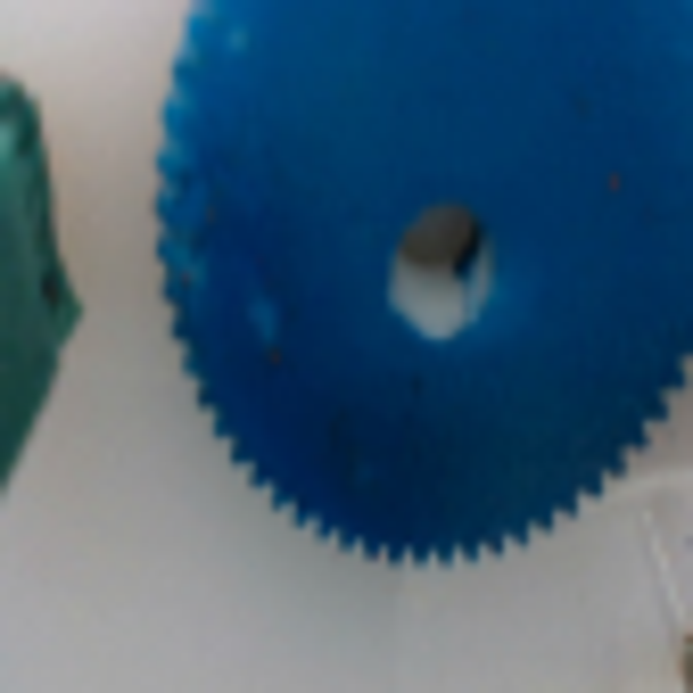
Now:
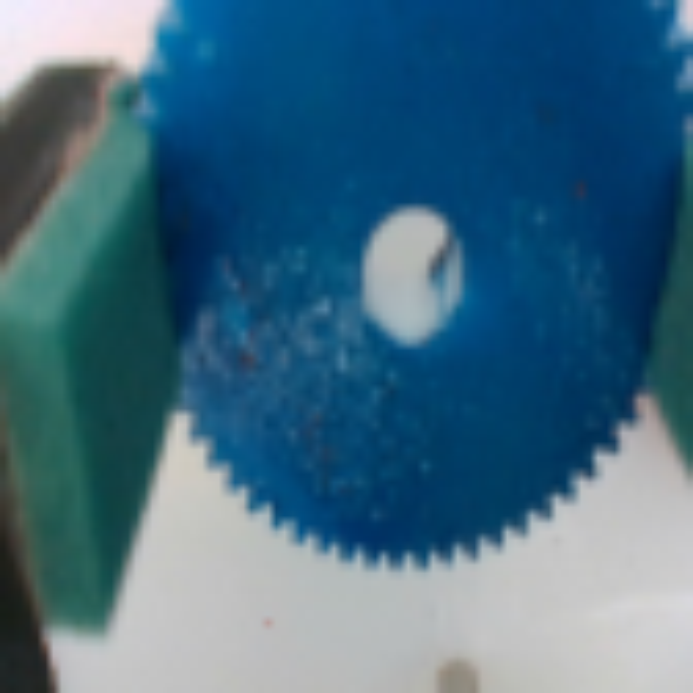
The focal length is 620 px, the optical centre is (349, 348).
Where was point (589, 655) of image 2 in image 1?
out of view
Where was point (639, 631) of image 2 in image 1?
out of view
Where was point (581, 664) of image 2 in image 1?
out of view
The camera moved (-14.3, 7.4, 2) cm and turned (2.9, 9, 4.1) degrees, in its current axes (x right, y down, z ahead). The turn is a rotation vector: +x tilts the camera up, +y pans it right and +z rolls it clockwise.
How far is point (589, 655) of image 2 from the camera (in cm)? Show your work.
In image 1: out of view, so can't triangulate
Estimated depth ≈ 40.0 cm
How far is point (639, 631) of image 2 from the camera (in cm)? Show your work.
In image 1: out of view, so can't triangulate
Estimated depth ≈ 40.2 cm
